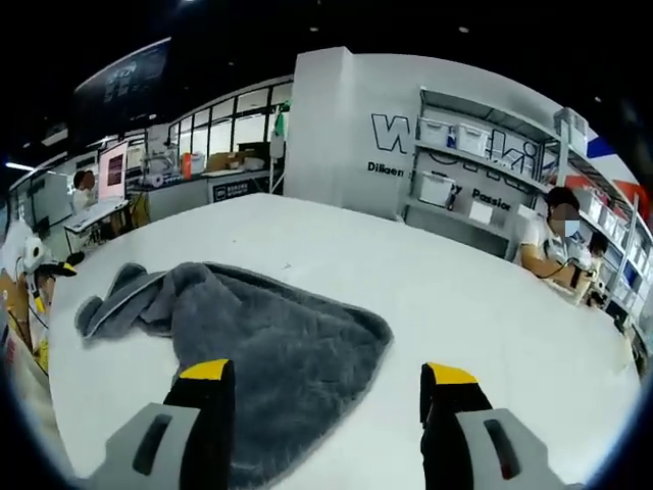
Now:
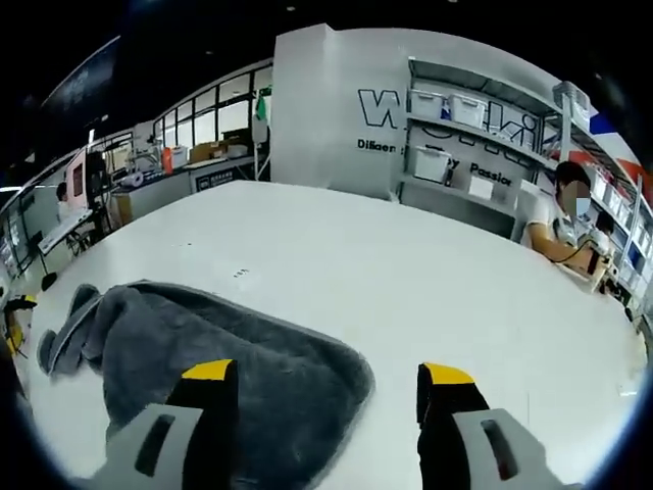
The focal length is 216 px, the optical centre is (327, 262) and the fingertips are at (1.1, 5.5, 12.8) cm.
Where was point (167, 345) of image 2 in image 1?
[238, 311]
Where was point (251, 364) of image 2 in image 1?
[310, 324]
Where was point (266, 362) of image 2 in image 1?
[322, 322]
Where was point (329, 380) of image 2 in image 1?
[362, 334]
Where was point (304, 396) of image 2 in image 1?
[345, 345]
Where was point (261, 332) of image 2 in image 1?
[313, 304]
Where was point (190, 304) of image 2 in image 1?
[252, 283]
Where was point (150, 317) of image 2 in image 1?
[221, 289]
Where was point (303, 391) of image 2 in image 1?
[345, 342]
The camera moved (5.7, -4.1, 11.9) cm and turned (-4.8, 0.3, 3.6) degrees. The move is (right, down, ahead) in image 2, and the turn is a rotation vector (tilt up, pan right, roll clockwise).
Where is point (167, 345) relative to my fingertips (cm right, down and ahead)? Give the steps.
In image 1: (238, 311)
Lens distortion: too large to triangulate
Depth by eye ~ 18.8 cm
Right of the camera ~ -18.8 cm
Down from the camera ~ 9.8 cm
From the fingertips = (right, down, depth) - fingertips = (-18.8, 9.8, 18.8) - (1.1, 5.5, 12.8) = (-19.9, 4.3, 6.0) cm
Between the fingers? no
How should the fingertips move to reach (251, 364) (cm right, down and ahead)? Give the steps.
In image 1: (310, 324)
Lens distortion: too large to triangulate
Depth by eye ~ 19.7 cm
Right of the camera ~ -7.9 cm
Down from the camera ~ 10.7 cm
From the fingertips = (right, down, depth) - fingertips = (-7.9, 10.7, 19.7) - (1.1, 5.5, 12.8) = (-9.0, 5.2, 6.9) cm
Between the fingers? no
